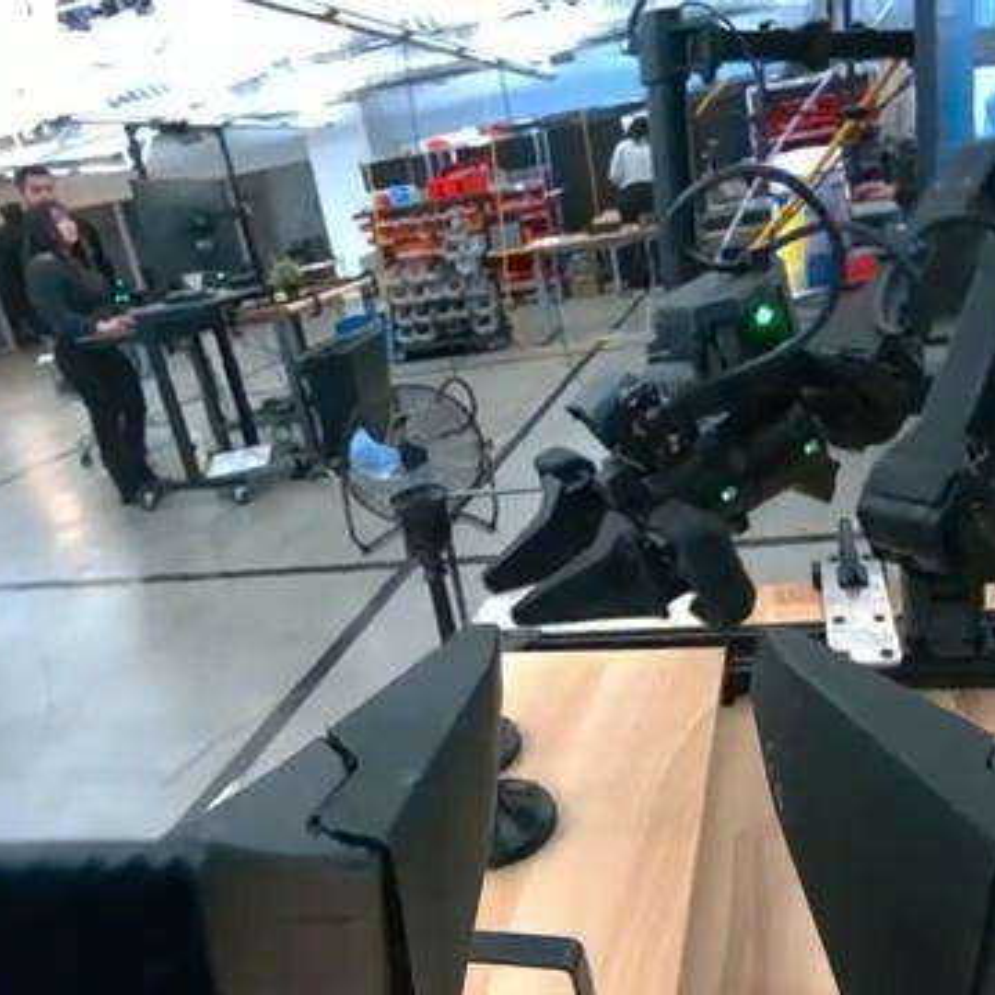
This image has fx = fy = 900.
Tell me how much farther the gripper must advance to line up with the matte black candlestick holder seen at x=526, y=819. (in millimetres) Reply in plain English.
Approximately 315 millimeters.
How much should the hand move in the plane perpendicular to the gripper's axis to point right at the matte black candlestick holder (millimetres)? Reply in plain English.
Move the gripper 24 millimeters left and 281 millimeters down.
